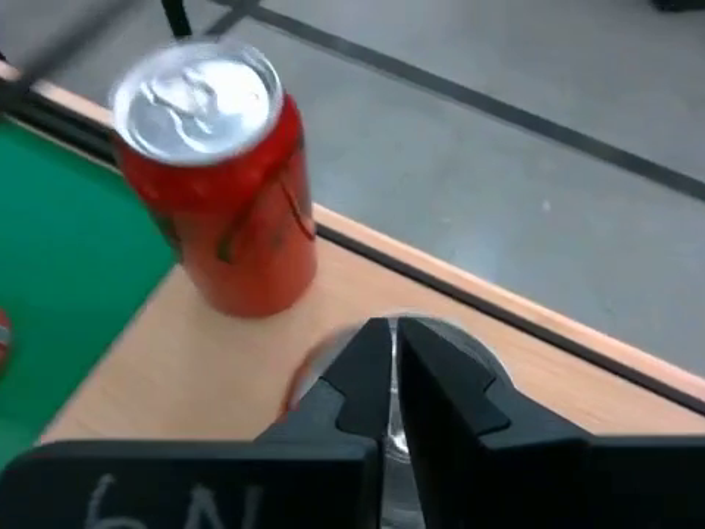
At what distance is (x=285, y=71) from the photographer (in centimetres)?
155.1

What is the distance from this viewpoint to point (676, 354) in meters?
1.126

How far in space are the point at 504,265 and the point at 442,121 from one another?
509 mm

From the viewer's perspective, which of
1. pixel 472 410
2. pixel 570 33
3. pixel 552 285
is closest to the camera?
pixel 472 410

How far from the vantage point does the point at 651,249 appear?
1.263m

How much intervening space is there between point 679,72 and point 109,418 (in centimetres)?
196.6

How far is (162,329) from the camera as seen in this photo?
24.5cm

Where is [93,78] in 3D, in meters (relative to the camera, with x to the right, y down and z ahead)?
(-0.821, -0.589, 1.504)

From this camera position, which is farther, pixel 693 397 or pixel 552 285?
pixel 552 285

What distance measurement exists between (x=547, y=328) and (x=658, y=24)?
77.32 inches

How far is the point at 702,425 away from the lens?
0.228 m

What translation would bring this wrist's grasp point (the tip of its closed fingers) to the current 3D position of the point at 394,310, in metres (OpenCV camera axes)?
(0.011, 0.006, 0.143)

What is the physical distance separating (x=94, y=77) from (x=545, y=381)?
169.7 centimetres

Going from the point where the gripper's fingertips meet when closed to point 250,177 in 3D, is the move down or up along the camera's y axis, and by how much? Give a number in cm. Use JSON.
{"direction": "up", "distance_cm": 4.6}

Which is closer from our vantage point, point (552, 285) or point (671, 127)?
point (552, 285)

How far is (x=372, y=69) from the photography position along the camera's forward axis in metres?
1.560

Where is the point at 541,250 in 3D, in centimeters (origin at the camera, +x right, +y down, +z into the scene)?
(49.6, -3.7, 124.9)

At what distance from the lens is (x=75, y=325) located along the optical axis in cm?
29.2

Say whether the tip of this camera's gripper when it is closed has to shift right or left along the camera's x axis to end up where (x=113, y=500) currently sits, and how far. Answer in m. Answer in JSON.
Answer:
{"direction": "left", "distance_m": 0.030}

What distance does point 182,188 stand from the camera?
0.150 metres

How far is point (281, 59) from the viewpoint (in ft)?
5.176

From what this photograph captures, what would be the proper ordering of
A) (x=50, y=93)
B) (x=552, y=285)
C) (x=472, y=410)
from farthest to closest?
(x=552, y=285), (x=50, y=93), (x=472, y=410)

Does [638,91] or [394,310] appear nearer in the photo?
[394,310]

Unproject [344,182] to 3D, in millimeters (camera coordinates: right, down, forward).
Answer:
(-22, -229, 1342)

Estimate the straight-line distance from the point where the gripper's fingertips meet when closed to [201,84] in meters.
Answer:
0.109

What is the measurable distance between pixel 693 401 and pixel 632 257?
1.151 metres

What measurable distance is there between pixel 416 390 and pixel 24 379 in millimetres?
281
